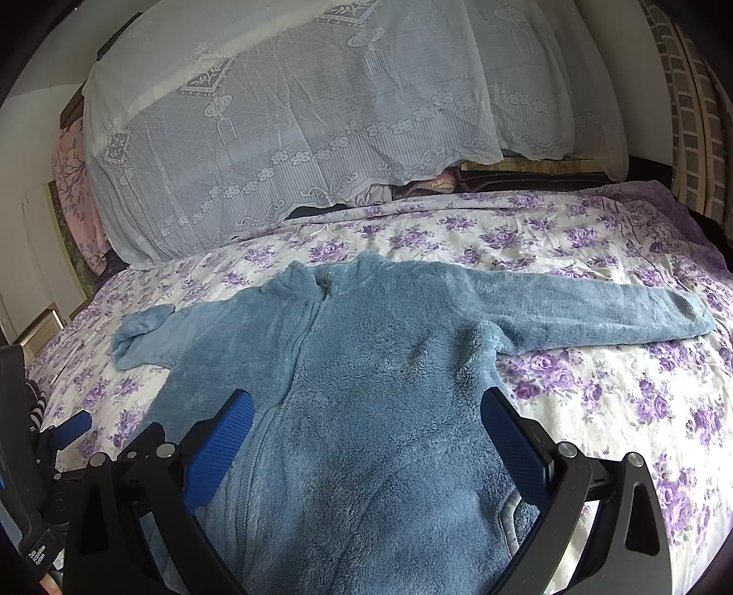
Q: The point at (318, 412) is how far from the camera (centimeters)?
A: 19.0
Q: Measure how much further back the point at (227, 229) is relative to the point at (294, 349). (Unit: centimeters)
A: 50.5
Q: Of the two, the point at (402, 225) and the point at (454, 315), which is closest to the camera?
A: point at (454, 315)
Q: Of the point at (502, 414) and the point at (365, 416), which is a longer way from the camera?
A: point at (365, 416)
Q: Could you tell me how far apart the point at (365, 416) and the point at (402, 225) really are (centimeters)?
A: 40.2
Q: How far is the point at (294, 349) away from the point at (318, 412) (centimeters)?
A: 9.8
